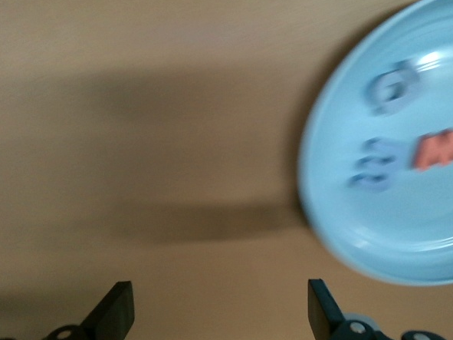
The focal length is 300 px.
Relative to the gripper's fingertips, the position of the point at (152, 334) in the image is lower.
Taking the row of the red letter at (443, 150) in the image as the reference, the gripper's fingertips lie below it.
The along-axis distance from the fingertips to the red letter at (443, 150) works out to 0.041 m.
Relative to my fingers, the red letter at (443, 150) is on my right.
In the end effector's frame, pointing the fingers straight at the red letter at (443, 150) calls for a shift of 0.147 m to the right and 0.073 m up.
